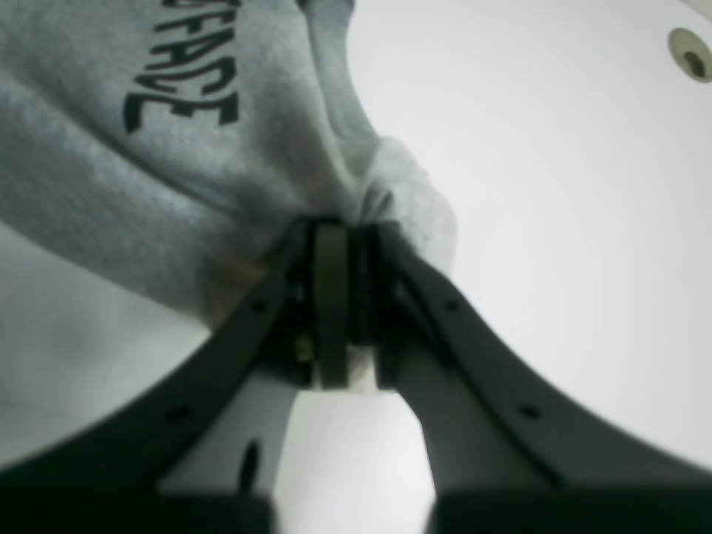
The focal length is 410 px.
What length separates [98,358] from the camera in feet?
0.688

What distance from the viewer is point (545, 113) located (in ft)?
1.147

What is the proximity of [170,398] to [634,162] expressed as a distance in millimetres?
431

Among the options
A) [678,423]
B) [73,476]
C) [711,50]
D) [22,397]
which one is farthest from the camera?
[711,50]

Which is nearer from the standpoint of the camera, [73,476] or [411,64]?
[73,476]

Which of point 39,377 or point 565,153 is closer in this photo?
point 39,377

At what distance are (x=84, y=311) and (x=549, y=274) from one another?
1.000 ft

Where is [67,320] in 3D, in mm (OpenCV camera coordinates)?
(-149, 28, 209)

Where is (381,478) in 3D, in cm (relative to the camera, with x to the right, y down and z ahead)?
(1.5, 12.5, 24.0)

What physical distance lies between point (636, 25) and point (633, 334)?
12.96 inches

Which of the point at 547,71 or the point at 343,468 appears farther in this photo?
the point at 547,71

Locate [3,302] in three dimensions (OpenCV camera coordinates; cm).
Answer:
(-17.8, 1.8, 20.3)

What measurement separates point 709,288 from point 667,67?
0.771ft

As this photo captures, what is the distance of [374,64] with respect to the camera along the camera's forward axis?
30.8 cm

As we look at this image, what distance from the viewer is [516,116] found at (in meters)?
0.339

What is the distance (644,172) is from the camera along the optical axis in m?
0.369

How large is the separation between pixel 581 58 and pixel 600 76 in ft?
0.084

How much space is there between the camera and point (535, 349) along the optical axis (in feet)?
0.948

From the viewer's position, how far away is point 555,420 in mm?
57

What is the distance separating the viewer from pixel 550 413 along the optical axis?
5.8cm

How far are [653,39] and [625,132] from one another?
13.9 cm

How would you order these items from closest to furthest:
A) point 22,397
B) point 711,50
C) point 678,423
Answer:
point 22,397 < point 678,423 < point 711,50

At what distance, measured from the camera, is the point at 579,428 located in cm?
5.6
